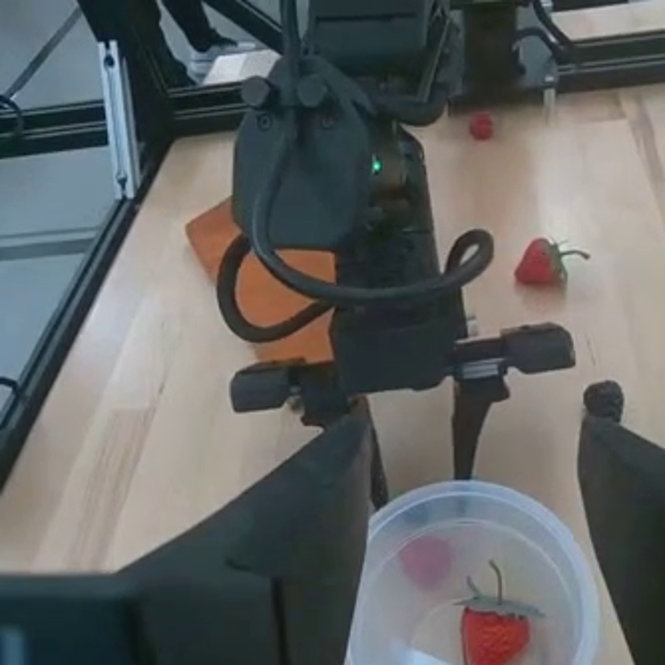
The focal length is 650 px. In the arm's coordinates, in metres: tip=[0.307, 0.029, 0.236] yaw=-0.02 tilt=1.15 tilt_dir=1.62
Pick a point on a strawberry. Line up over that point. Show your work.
Strawberry: at (494, 638)
Where the gripper would land: below the picture
Gap right in the picture ~ -0.004 m
Gap up in the picture ~ 0.056 m
Picture right, in the arm's axes = (cos(yaw), sin(yaw)) = (cos(-0.02), sin(-0.02)) = (1.000, -0.020)
Picture up, in the arm's axes = (-sin(yaw), cos(yaw)) = (0.020, 1.000)
Move = gap right * picture right + gap up * picture up = -0.004 * (1.000, -0.020) + 0.056 * (0.020, 1.000) = (-0.003, 0.056) m
Target = tip + move = (0.307, 0.029) + (-0.003, 0.056) = (0.304, 0.085) m
Length of the move = sqrt((-0.003)**2 + 0.056**2) = 0.056 m
Lined up before moving (within 0.02 m)? 0.056 >= 0.02, so no
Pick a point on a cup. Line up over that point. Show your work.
Cup: at (460, 592)
Where the gripper would land: below the picture
Gap right in the picture ~ -0.020 m
Gap up in the picture ~ 0.082 m
Picture right, in the arm's axes = (cos(yaw), sin(yaw)) = (cos(-0.02), sin(-0.02)) = (1.000, -0.020)
Picture up, in the arm's axes = (-sin(yaw), cos(yaw)) = (0.020, 1.000)
Move = gap right * picture right + gap up * picture up = -0.020 * (1.000, -0.020) + 0.082 * (0.020, 1.000) = (-0.018, 0.082) m
Target = tip + move = (0.307, 0.029) + (-0.018, 0.082) = (0.289, 0.111) m
Length of the move = sqrt((-0.018)**2 + 0.082**2) = 0.084 m
Lined up before moving (within 0.02 m)? 0.084 >= 0.02, so no
